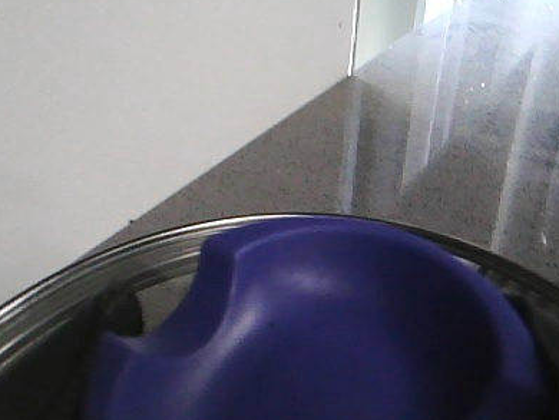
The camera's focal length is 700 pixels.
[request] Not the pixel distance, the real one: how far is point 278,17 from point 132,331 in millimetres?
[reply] 506
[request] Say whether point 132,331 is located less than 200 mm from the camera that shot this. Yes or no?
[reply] Yes
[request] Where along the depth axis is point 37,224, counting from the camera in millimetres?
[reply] 432
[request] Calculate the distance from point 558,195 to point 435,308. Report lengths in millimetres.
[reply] 518
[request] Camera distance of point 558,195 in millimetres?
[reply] 578
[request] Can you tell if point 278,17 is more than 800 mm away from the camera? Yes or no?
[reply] No
